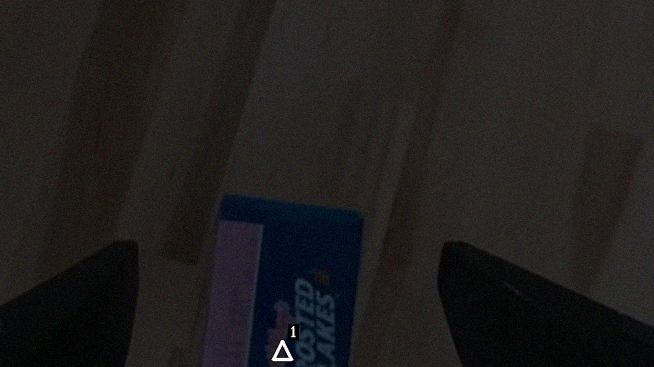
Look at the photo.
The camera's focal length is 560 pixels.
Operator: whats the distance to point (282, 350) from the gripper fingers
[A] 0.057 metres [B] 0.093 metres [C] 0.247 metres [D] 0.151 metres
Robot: A
